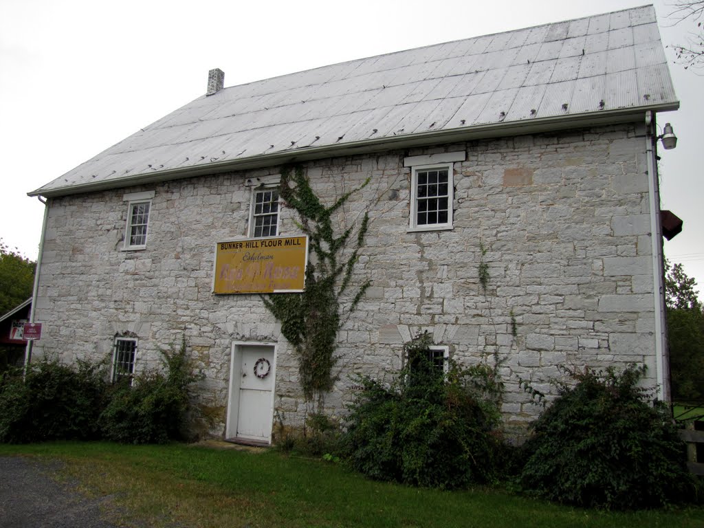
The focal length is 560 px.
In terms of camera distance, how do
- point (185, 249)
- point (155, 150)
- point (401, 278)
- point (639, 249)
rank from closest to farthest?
1. point (639, 249)
2. point (401, 278)
3. point (185, 249)
4. point (155, 150)

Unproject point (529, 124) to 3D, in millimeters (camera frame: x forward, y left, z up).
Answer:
(9266, -2944, 2315)

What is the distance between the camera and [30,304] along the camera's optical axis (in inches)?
643

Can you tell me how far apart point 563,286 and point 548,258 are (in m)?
0.50

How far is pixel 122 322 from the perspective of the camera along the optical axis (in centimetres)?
1299

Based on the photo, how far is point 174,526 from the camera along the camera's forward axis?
6.12 m

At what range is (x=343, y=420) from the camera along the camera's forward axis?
392 inches

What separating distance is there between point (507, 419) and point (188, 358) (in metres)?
6.74

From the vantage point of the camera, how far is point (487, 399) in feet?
29.6

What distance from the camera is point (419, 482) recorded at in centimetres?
793

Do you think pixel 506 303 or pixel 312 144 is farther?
pixel 312 144

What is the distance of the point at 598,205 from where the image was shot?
29.3ft

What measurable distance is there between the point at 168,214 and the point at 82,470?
20.3ft

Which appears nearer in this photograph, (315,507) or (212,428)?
(315,507)

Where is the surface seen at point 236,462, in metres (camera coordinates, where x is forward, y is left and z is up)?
(9.21, 1.90, -3.28)

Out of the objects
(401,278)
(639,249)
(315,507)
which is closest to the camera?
(315,507)

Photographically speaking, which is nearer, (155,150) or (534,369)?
(534,369)

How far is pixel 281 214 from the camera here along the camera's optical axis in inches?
455

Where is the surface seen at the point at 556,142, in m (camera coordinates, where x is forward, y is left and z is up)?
(9.44, -3.46, 2.06)

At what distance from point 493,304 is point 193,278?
6551 millimetres

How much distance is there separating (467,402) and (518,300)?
193cm

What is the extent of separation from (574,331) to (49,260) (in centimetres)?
1282

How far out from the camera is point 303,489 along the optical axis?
7.59 meters
